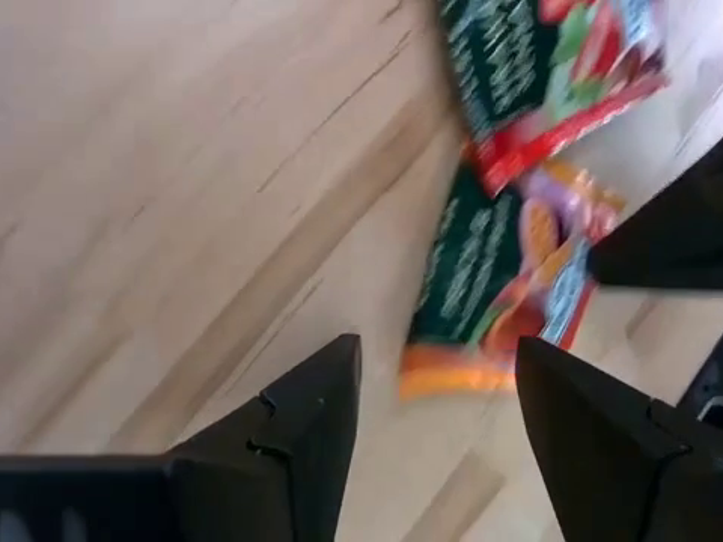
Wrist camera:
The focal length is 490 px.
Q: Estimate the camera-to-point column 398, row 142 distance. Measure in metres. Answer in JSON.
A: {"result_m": 0.099}
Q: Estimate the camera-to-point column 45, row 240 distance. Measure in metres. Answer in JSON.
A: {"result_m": 0.073}
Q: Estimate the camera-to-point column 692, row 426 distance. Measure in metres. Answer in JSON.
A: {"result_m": 0.063}
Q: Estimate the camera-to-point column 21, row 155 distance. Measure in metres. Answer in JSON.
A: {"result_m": 0.069}
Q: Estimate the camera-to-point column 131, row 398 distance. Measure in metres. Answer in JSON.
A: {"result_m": 0.087}
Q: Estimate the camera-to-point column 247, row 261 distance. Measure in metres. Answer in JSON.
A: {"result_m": 0.090}
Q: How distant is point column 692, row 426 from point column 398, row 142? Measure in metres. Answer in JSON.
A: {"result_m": 0.071}
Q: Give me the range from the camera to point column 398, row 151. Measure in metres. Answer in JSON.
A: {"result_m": 0.099}
